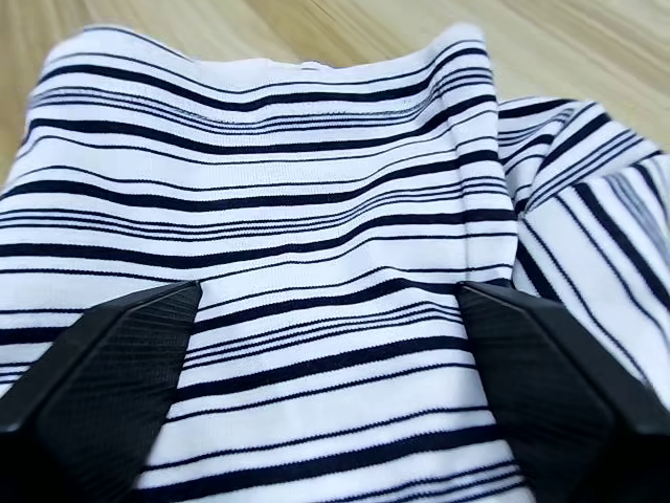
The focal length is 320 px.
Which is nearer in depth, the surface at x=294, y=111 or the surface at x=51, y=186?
The surface at x=51, y=186
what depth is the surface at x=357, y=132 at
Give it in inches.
5.4 inches
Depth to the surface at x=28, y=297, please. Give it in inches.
3.4 inches
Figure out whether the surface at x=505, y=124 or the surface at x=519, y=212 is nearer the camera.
The surface at x=519, y=212
